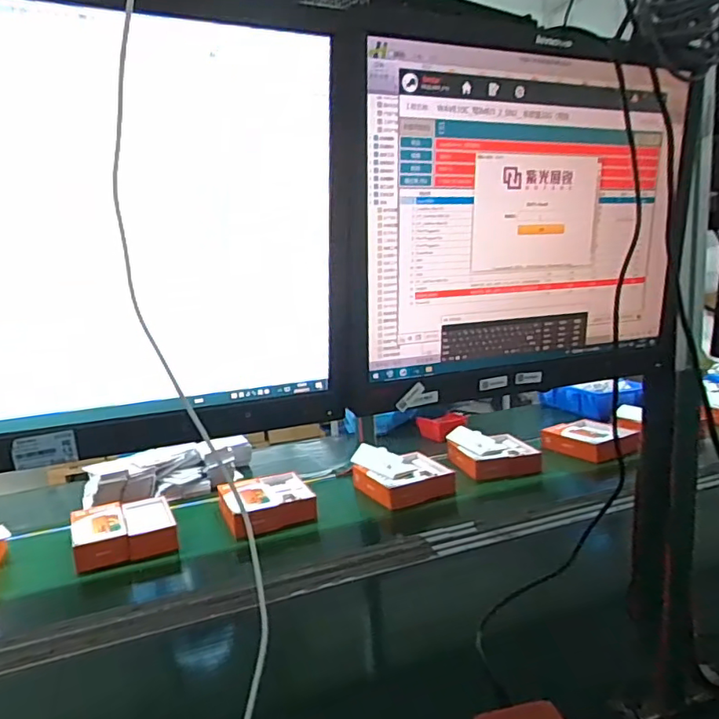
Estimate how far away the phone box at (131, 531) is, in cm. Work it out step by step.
Edge pixels: (71, 544), (176, 522)
Real span ≈ 22.9 cm
Span in pixels = √((176 − 71)² + (544 − 522)²) = 107 px
Focal length ≈ 560 px
Distance = focal length × real span ÷ span in pixels = 560 × 22.9 ÷ 107 = 119.9 cm
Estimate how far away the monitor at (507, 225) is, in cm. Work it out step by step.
Edge pixels: (475, 45), (475, 398)
Real span ≈ 32.7 cm
Span in pixels = 398 − 45 = 353 px
Distance = focal length × real span ÷ span in pixels = 560 × 32.7 ÷ 353 = 51.9 cm
